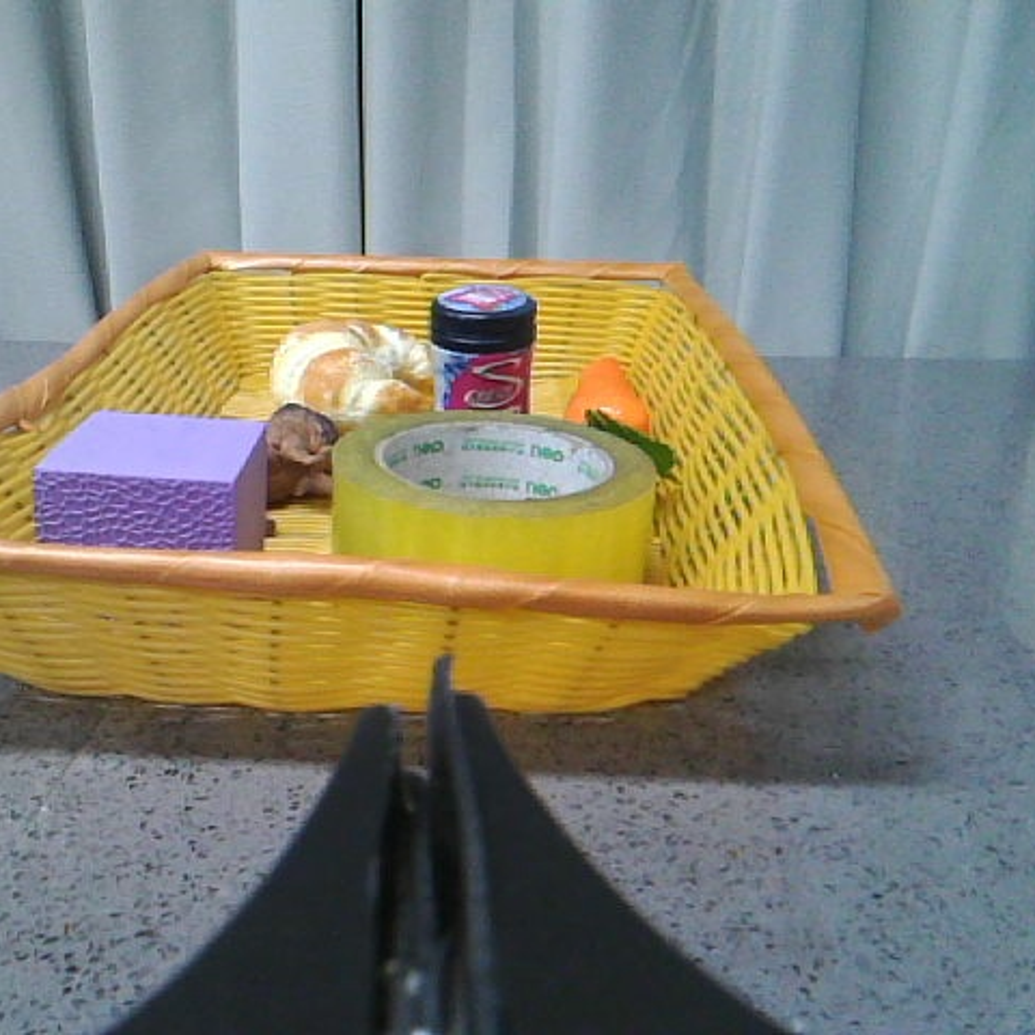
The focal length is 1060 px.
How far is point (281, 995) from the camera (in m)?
0.07
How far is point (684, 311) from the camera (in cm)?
53.5
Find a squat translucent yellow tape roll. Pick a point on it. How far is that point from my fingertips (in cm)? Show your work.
Where the fingertips would meet: pixel (430, 783), depth ≈ 11.7 cm
Squat translucent yellow tape roll: pixel (456, 507), depth ≈ 32.0 cm
Forward = object depth - fingertip depth = 32.0 - 11.7 = 20.3 cm
Right of the fingertips ≈ 1.3 cm
Down from the fingertips ≈ -2.7 cm
Distance = sqrt(forward^2 + right^2 + down^2) = sqrt(20.3^2 + 1.3^2 + (-2.7)^2) = 20.5 cm
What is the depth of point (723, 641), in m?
0.28
